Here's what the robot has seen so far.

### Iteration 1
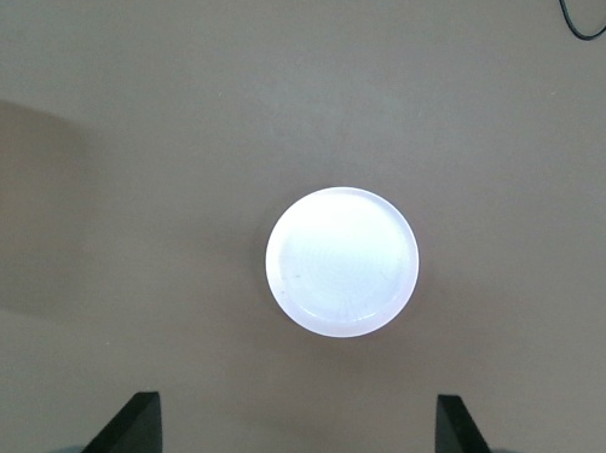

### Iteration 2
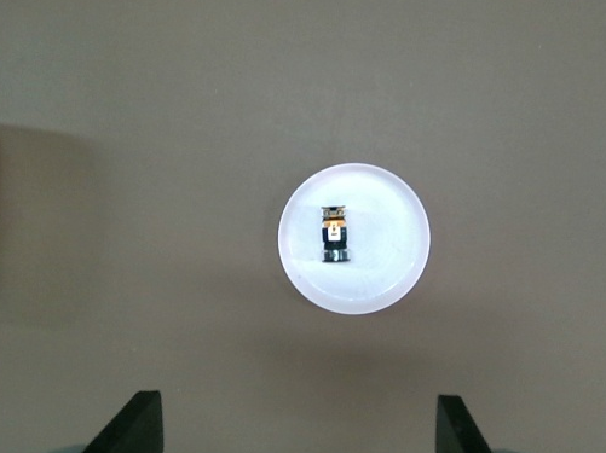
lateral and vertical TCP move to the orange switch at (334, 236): right by 1.5 centimeters / up by 1.3 centimeters
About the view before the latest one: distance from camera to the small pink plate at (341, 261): 57.6 centimeters
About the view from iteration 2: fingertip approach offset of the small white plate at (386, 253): 41.9 centimeters
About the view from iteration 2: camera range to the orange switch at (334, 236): 56.5 centimeters
